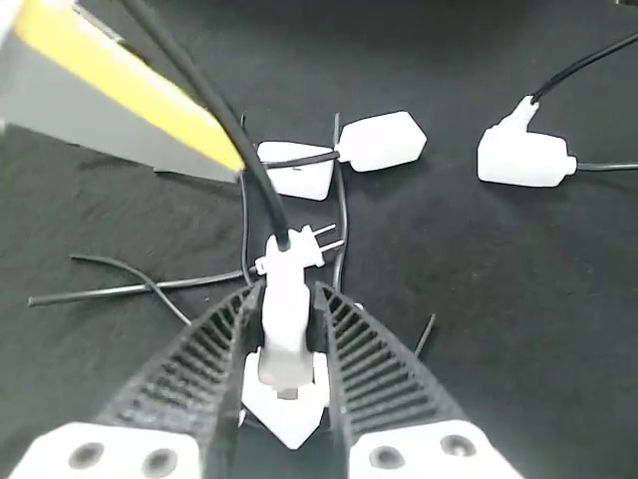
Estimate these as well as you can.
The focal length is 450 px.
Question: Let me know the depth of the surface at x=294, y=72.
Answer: 35.0 centimeters

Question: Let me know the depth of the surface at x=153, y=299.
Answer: 26.9 centimeters

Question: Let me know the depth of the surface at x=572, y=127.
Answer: 30.4 centimeters

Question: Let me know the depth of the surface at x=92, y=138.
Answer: 10.0 centimeters

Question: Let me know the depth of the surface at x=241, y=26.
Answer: 38.0 centimeters

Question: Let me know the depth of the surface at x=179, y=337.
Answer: 10.2 centimeters

